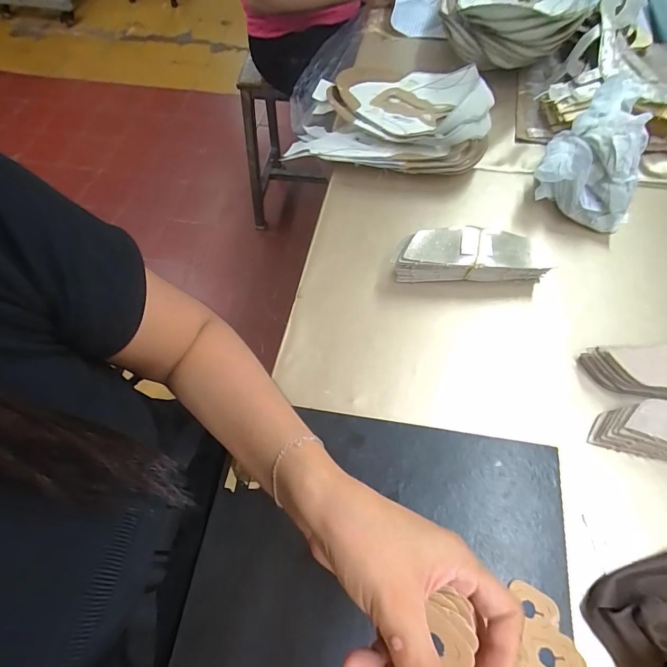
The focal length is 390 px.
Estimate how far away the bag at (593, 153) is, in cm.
50.2
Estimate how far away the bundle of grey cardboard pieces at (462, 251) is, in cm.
45.7
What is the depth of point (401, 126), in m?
0.552
